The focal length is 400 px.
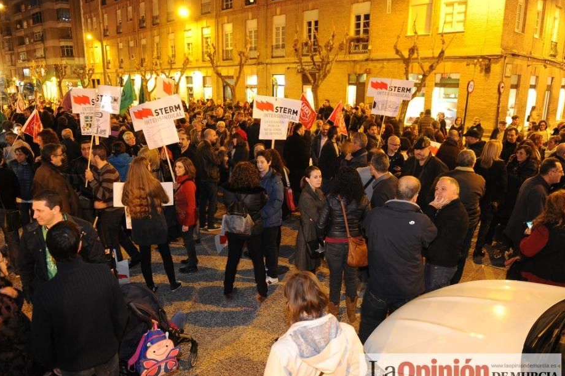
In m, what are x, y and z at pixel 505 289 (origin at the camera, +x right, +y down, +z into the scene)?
(1.79, 0.82, 3.22)

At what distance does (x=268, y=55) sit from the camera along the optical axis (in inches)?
1108

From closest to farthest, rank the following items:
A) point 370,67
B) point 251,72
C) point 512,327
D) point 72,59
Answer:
point 512,327 < point 370,67 < point 251,72 < point 72,59

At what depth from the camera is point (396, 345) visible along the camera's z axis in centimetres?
276

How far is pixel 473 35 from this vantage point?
1920 cm

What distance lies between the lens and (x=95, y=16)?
156 ft

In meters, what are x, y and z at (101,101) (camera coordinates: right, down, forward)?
(-3.30, -1.58, 7.38)

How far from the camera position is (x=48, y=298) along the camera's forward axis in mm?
2519

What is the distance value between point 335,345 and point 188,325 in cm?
303

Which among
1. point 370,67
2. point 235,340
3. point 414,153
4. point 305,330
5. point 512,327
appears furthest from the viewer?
point 370,67

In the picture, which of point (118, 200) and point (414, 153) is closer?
point (118, 200)

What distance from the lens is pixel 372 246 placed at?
382 centimetres

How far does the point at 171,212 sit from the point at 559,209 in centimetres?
487

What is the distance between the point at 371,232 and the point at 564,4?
28980 millimetres

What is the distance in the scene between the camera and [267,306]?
5237 mm

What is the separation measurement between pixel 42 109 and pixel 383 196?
46.9 ft

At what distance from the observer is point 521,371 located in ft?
7.46

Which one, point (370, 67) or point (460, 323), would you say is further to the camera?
point (370, 67)

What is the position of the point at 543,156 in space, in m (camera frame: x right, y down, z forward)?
(5.51, -0.67, 8.53)

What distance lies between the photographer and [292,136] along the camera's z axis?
8.74 meters

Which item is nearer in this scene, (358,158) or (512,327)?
(512,327)

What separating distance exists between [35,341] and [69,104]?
1222cm

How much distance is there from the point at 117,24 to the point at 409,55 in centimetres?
3624
